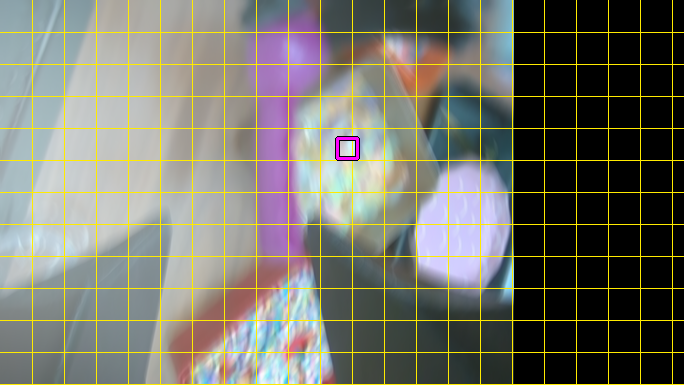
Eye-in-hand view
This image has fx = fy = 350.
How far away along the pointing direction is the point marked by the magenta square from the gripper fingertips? 215 millimeters
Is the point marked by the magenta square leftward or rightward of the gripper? right
